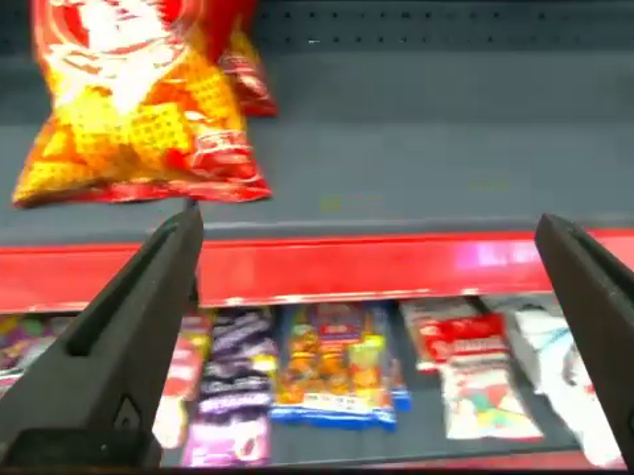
(1) As seen in the photo, which lies farther from the camera: the surface at <383, 234> or the surface at <633, 404>?
Solution: the surface at <383, 234>
(2) Give the depth of the surface at <255, 348> relative to the camera. I need it in cm.
Solution: 53.4 cm
(3) Estimate the camera's range to the surface at <478, 314>. I need it in cm.
Solution: 54.9 cm
(4) With the surface at <422, 65> as zero, what's the depth of the surface at <584, 407>, in cm?
Solution: 8.3 cm
(5) Looking at this photo, what's the depth of the surface at <633, 385>, in cm?
Solution: 8.2 cm
(6) how far away is the surface at <422, 65> from the surface at <633, 404>
I need it in cm.
Solution: 35.6 cm
(7) Say how far the surface at <633, 385> is from the surface at <383, 234>. I need it in cm.
Solution: 14.7 cm
